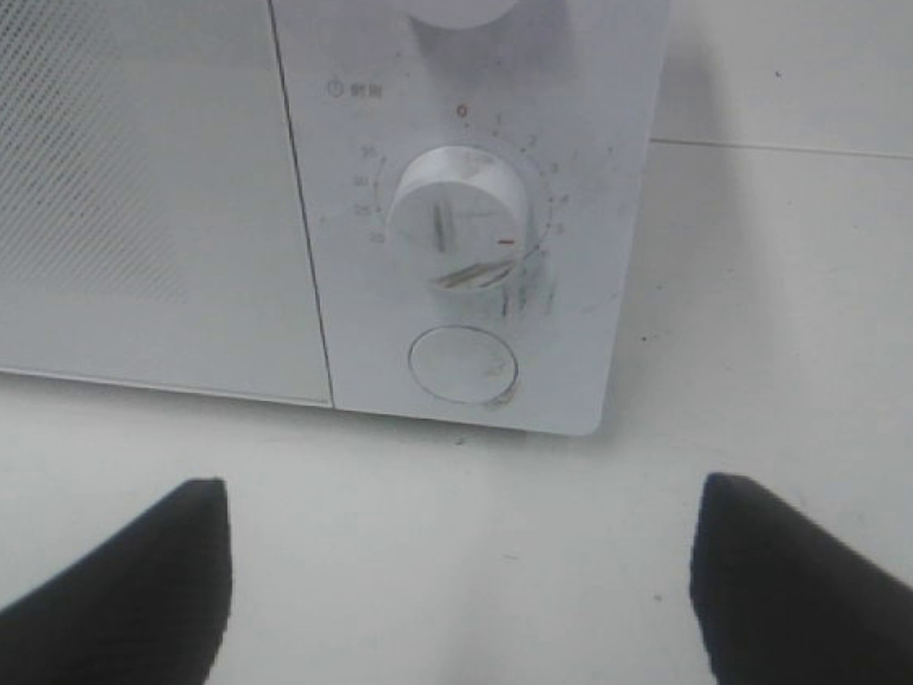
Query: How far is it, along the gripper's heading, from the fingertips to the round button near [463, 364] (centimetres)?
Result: 14.1 centimetres
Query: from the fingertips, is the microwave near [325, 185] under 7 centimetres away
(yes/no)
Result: no
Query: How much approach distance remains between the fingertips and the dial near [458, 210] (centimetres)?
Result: 10.0 centimetres
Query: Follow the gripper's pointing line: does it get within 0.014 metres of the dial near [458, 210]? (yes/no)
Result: no
